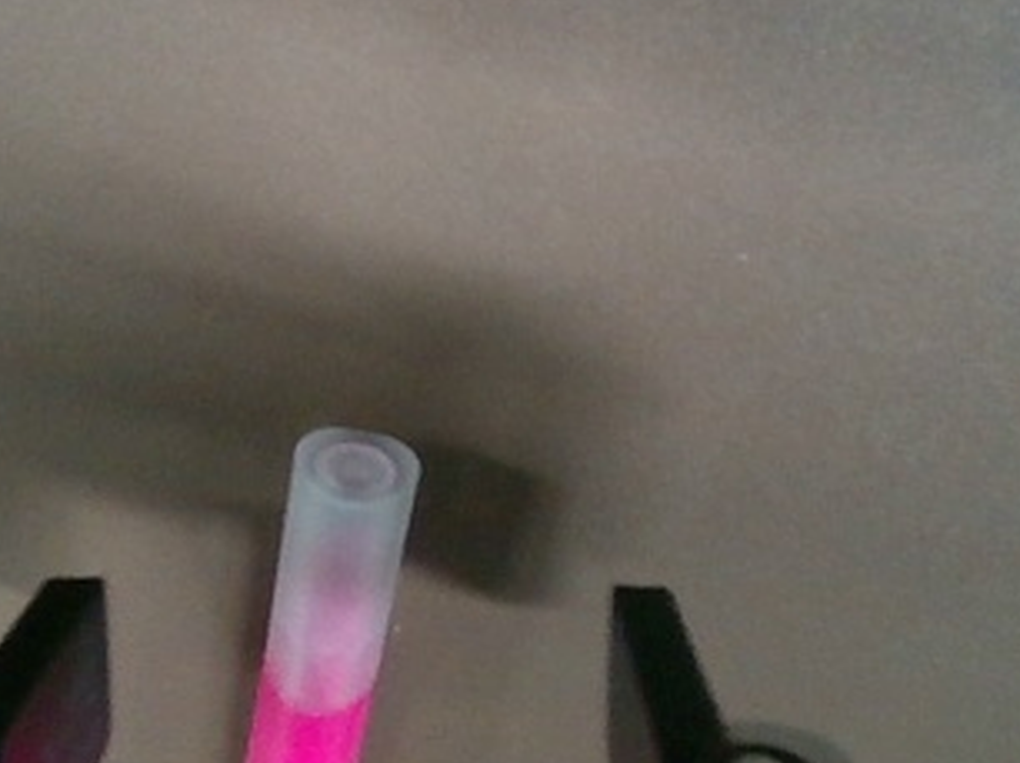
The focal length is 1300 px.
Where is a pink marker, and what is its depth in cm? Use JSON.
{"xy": [355, 478], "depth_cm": 15.8}
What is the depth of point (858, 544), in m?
0.168
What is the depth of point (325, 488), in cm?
15.6
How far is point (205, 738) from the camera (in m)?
0.189
